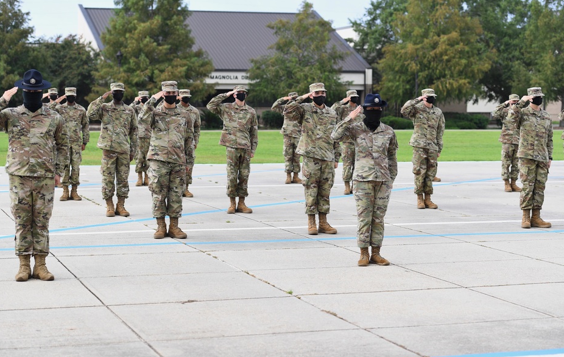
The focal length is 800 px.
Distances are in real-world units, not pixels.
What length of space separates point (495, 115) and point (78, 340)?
39.6ft

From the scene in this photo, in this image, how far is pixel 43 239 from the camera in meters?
8.53

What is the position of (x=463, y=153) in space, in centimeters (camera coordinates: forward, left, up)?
(3285, -750, 103)

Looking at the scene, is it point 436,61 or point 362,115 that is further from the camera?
point 436,61

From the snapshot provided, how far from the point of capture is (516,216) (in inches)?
564

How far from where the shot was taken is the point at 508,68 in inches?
3007

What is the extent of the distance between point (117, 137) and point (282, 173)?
382 inches

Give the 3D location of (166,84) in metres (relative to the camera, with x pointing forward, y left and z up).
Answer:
(11.84, 1.72, 1.41)

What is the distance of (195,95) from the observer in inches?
2239

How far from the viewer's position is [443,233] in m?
12.2

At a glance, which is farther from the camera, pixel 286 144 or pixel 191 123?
pixel 286 144

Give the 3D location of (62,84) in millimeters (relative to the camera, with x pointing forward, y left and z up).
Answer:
(61373, 16950, 7241)

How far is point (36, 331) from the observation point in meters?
6.50

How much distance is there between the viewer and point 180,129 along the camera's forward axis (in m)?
11.6

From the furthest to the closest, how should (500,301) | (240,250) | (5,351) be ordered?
(240,250) > (500,301) > (5,351)

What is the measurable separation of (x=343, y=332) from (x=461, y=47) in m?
60.2

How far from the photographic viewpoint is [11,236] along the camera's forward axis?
11.4 metres

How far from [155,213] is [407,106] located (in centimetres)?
581

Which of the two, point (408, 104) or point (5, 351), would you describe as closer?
point (5, 351)

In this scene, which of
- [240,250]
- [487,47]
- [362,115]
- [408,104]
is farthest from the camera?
[487,47]

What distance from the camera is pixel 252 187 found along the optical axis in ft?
61.8

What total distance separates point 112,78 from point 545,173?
150ft

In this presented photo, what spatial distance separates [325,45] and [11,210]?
178ft
